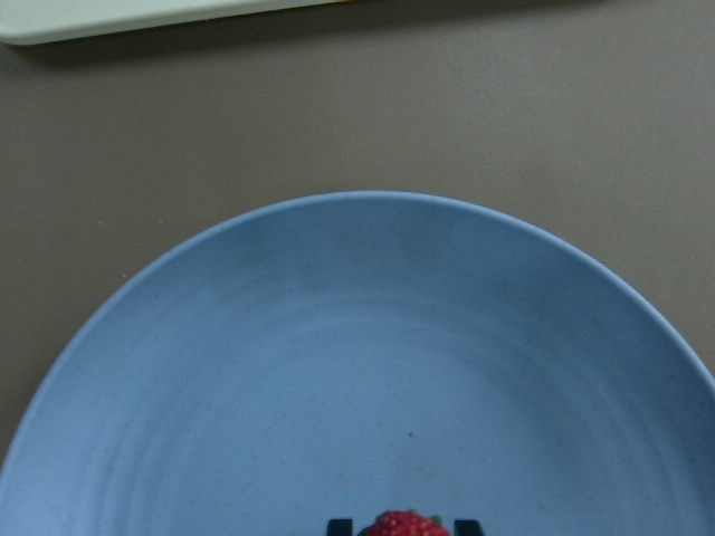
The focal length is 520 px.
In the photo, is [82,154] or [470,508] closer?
[470,508]

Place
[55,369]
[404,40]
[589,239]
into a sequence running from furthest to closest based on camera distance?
1. [404,40]
2. [589,239]
3. [55,369]

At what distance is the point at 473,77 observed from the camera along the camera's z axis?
0.662ft

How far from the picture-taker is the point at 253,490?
17.2cm

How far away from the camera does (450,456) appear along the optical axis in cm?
17.1

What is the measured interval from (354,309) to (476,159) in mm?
74

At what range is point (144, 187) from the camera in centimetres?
20.2

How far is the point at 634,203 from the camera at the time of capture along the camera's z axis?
188 mm

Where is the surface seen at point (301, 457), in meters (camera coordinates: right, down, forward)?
(-0.019, 0.064, 0.173)

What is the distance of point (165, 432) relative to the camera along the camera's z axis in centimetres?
17.1

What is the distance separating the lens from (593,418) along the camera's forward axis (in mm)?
165

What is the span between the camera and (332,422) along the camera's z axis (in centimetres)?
17.5

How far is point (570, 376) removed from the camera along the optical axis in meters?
0.168

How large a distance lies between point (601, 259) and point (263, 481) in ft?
0.462

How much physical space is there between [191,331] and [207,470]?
47mm

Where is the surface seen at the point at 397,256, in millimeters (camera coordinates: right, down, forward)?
(13, -3, 173)

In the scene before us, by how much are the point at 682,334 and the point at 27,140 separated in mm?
259

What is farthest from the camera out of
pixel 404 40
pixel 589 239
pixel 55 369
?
pixel 404 40

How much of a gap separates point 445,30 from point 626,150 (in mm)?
84

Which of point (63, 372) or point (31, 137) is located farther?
point (31, 137)

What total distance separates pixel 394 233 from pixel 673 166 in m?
0.109

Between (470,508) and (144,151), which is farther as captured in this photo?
(144,151)

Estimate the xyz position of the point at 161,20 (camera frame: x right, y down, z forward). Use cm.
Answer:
(-8.0, -9.9, 20.8)
